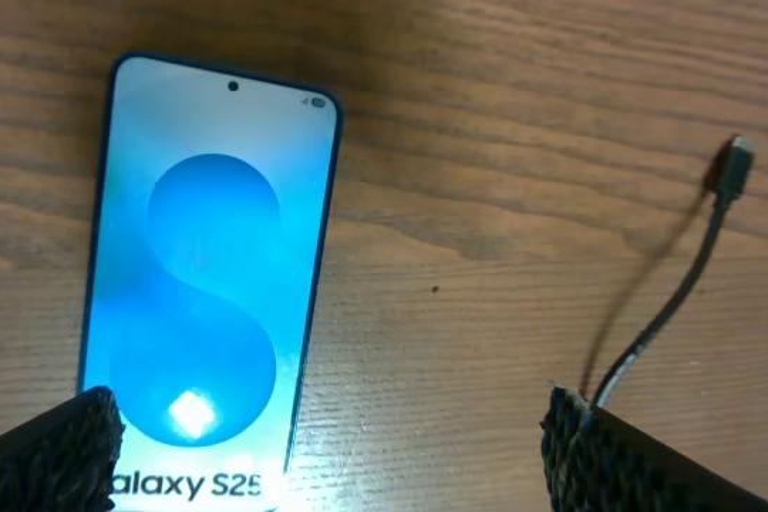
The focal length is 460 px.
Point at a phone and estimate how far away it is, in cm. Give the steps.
Location: (221, 137)
Edges: (90, 276), (311, 307)
Apparent size = √((311 - 90)² + (307 - 276)²) = 223 px
Physical size ≈ 7.3 cm
Depth = focal length · physical size / apparent size = 460 · 7.3 / 223 = 15.1 cm
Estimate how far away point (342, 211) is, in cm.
17.2
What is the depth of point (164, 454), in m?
0.16
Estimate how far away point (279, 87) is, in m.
0.15
